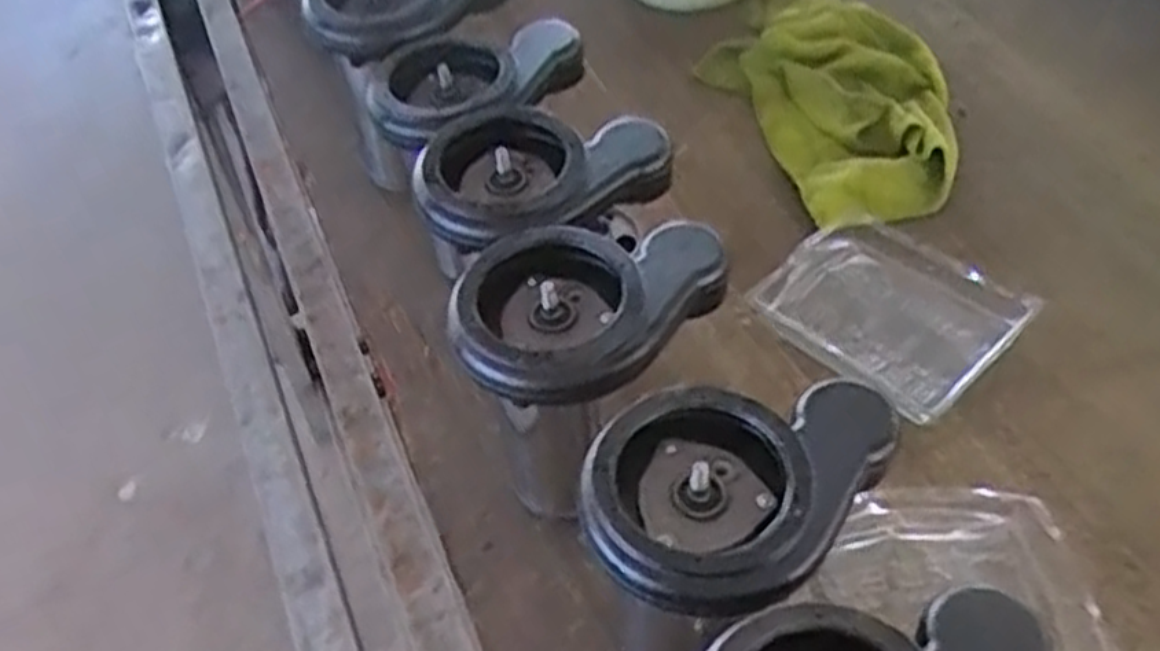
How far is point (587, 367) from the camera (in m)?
0.59
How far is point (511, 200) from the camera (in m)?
0.68
